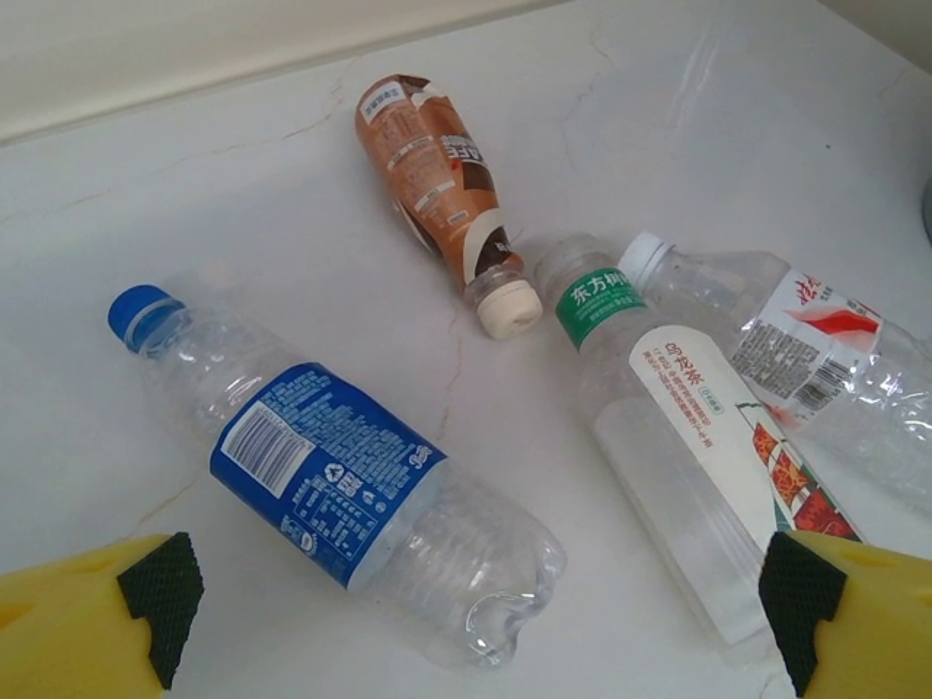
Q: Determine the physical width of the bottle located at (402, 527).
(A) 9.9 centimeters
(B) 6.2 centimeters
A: (B)
